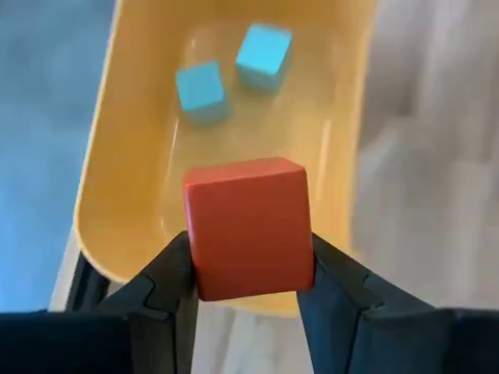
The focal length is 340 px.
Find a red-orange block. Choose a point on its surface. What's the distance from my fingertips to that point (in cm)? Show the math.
Where the fingertips would meet: pixel (246, 248), depth ≈ 11.0 cm
Red-orange block: pixel (244, 196), depth ≈ 7.9 cm
Ahead = object depth - fingertip depth = 7.9 - 11.0 = -3.1 cm
Right of the fingertips ≈ -0.3 cm
Down from the fingertips ≈ -1.7 cm
Straight-line distance = sqrt(ahead^2 + right^2 + down^2) = sqrt((-3.1)^2 + (-0.3)^2 + (-1.7)^2) = 3.5 cm
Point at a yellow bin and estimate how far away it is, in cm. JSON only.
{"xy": [297, 125], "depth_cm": 23.6}
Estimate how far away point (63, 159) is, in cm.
123.3
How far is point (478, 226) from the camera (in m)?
0.21
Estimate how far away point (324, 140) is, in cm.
23.0
